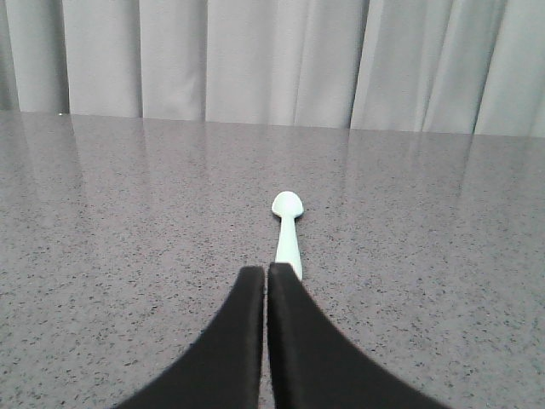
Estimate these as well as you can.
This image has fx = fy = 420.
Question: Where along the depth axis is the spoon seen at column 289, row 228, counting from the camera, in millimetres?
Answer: 385 mm.

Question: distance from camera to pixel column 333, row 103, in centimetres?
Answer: 77.7 cm.

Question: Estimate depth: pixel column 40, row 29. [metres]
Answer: 0.761 m.

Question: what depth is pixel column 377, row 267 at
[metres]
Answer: 0.351 m.

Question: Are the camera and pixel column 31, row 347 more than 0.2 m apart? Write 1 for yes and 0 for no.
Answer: 1

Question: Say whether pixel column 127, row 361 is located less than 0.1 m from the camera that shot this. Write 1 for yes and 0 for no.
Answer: 0

